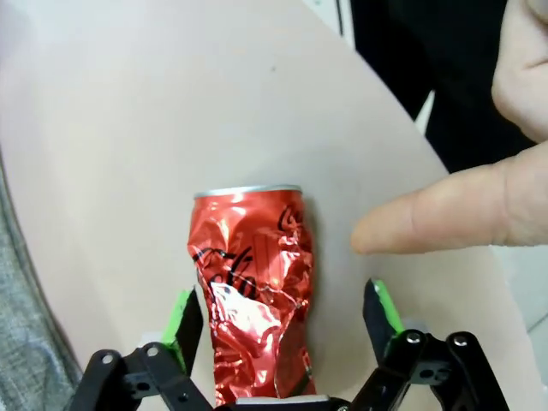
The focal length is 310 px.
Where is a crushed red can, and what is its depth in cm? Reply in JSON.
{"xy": [253, 274], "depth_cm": 12.1}
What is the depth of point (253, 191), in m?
0.116
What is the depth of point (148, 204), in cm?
18.0
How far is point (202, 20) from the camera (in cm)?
18.3
